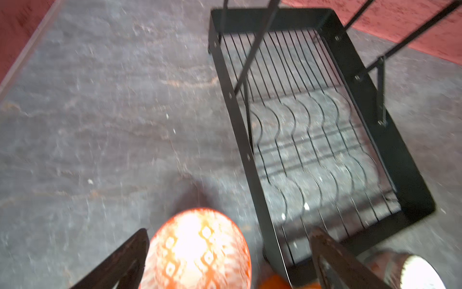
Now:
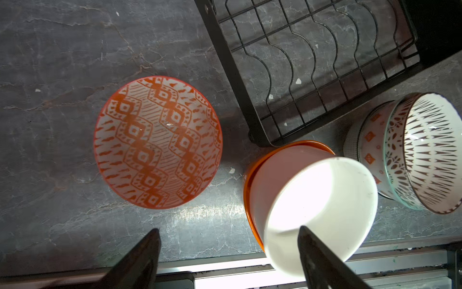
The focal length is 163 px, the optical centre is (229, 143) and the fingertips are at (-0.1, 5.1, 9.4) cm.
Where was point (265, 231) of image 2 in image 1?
out of view
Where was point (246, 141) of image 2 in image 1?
[259, 257]
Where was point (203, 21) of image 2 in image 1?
[238, 148]
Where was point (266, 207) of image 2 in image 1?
out of view
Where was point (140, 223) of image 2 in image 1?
out of view
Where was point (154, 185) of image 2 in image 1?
out of view
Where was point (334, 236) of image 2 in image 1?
out of view
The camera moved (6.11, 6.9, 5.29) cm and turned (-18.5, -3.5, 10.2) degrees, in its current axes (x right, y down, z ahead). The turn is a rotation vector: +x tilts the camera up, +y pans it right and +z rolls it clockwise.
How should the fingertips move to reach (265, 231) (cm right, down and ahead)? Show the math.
Same point in image 1: out of view, so can't triangulate
Depth by eye: about 12.8 cm
Right of the camera: about 2.8 cm
Down from the camera: about 6.5 cm
From the fingertips = (right, down, depth) - fingertips = (2.8, 6.5, 12.8) - (-0.1, 5.1, 9.4) = (2.9, 1.4, 3.4) cm
Between the fingers? no
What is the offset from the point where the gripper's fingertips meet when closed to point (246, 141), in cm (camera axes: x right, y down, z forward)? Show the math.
Same point in image 1: (259, 257)
Lens distortion: small, but non-square pixels can throw off triangulation
Depth by eye: about 23.4 cm
Right of the camera = (x - centre x) * depth / focal length = (246 - 229) * 23.4 / 163 = 2.4 cm
Down from the camera = (y - centre y) * depth / focal length = (141 - 143) * 23.4 / 163 = -0.3 cm
From the fingertips = (right, down, depth) - fingertips = (2.4, -0.3, 23.4) - (-0.1, 5.1, 9.4) = (2.5, -5.4, 14.0) cm
Between the fingers? no
